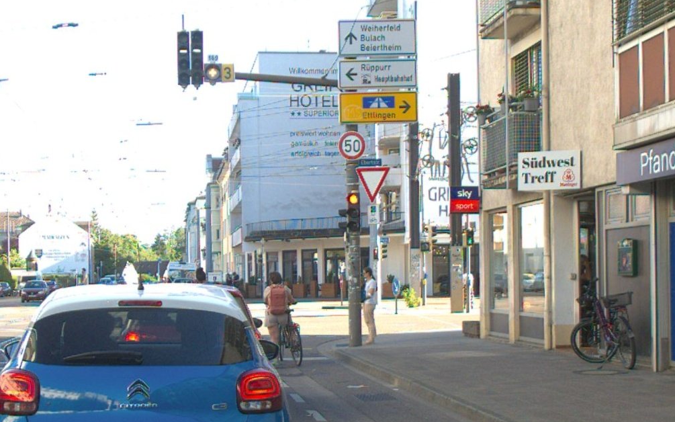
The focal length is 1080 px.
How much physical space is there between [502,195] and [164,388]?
17.3m

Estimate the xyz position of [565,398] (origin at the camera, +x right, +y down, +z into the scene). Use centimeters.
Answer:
(257, 202, 1240)

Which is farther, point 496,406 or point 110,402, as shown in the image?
point 496,406

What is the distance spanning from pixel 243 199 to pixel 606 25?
57.8 m

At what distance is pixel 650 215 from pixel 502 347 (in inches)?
201

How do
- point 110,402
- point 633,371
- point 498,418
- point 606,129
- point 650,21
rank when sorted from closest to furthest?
point 110,402 → point 498,418 → point 650,21 → point 633,371 → point 606,129

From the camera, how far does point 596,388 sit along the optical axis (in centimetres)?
1313

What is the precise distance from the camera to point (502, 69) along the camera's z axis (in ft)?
73.0

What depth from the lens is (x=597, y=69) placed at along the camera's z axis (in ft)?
57.3

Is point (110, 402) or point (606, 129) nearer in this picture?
point (110, 402)

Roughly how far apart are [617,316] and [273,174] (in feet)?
193

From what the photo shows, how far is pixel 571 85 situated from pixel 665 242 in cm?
421

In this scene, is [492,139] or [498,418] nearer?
[498,418]

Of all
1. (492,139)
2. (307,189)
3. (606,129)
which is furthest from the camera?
(307,189)

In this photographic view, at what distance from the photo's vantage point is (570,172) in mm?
18015

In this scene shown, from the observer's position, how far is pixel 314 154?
7480 centimetres

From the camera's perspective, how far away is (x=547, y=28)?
19.5 metres

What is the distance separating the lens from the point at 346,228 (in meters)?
74.9

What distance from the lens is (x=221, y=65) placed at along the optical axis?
22.9 m

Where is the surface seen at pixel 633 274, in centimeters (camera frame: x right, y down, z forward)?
(433, 90, 1628)

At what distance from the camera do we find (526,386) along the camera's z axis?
1374cm

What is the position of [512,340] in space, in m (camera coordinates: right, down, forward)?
(3.45, 2.44, 21.65)

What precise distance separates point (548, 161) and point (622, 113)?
3.12 meters
